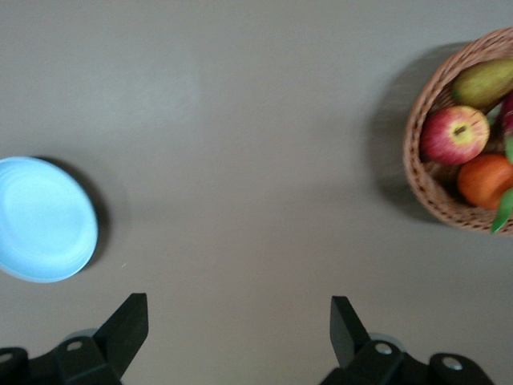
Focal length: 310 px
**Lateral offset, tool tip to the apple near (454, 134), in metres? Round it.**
Probably 0.24 metres right.

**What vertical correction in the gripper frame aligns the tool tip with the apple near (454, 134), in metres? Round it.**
Shift 0.12 metres up.

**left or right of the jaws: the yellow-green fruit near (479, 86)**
Hmm, right.

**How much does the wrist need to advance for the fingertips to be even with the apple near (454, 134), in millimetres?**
208 millimetres ahead.

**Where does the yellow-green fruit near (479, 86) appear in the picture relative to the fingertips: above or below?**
The yellow-green fruit near (479, 86) appears above the fingertips in the picture.

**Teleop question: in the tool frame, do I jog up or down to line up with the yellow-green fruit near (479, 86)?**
Move the gripper up.

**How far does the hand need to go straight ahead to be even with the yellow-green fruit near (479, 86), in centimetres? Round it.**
That'd be 21 centimetres.

